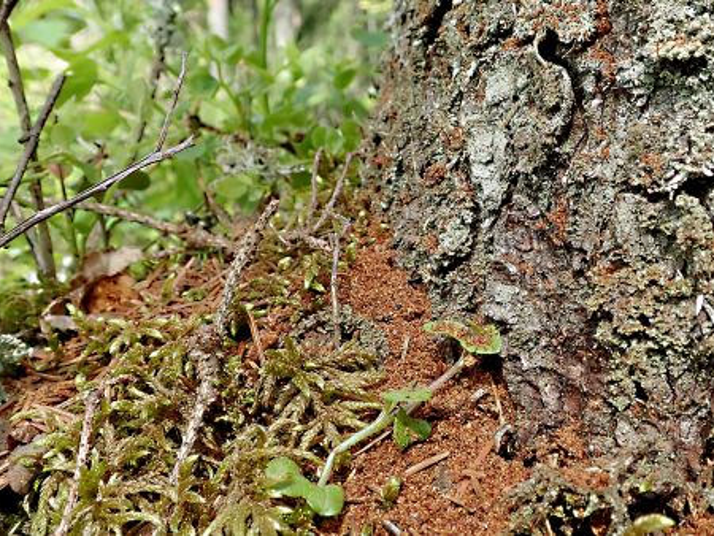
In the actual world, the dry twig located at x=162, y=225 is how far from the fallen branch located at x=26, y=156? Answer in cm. 10.0
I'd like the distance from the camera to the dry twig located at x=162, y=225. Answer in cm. 57.3
